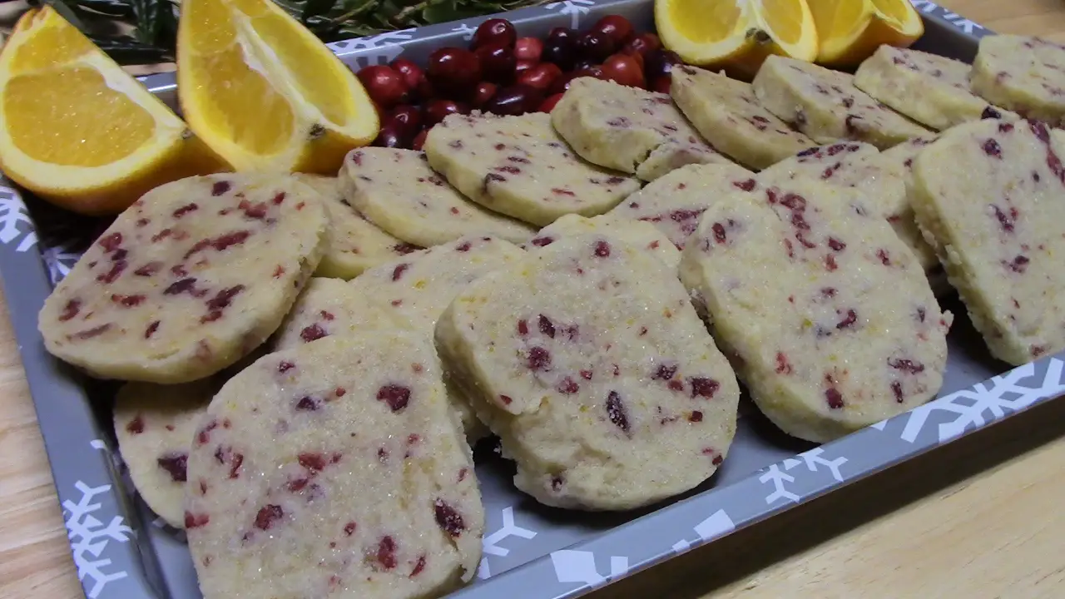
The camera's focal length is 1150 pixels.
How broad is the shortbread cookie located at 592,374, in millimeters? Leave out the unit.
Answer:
60
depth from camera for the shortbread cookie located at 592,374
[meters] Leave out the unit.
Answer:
0.231
